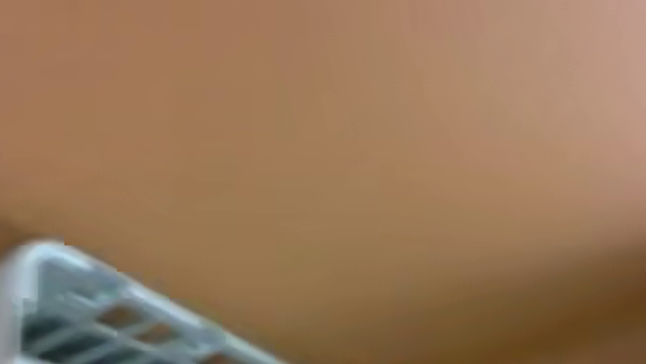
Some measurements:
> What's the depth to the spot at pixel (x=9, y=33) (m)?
roughly 0.191 meters
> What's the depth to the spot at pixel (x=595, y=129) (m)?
roughly 0.343 meters
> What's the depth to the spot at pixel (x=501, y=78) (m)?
roughly 0.287 meters
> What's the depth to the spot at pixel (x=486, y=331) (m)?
roughly 0.543 meters
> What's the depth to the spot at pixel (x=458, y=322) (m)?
roughly 0.506 meters
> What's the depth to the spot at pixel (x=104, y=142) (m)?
roughly 0.238 meters
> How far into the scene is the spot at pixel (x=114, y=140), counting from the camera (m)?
roughly 0.239 meters
